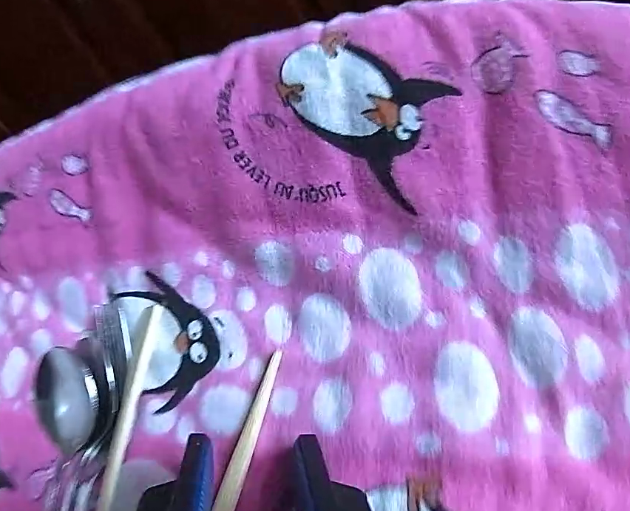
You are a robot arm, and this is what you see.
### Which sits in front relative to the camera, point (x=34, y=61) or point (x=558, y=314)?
point (x=558, y=314)

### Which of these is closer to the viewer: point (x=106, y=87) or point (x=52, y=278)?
point (x=52, y=278)

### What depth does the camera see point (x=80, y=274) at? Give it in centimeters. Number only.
17.6

